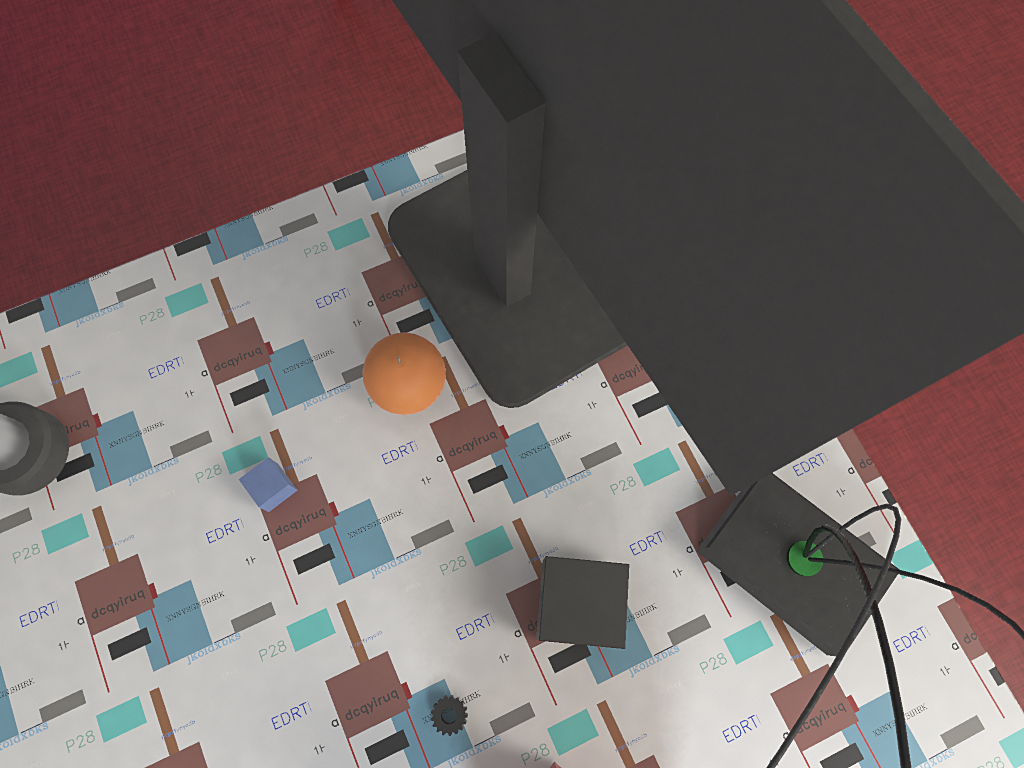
**Question:** Can you measure the box at (x=583, y=602) to the cube at (x=268, y=484) (cm)? Digits only.
**Answer:** 26.4

**Question:** Is the monitor at (x=709, y=215) further back in the scene than the gear at (x=442, y=722)? (Y/N)
**Answer:** N

**Question:** More than 90 cm between the camera and the box at (x=583, y=602)? (Y/N)
**Answer:** N

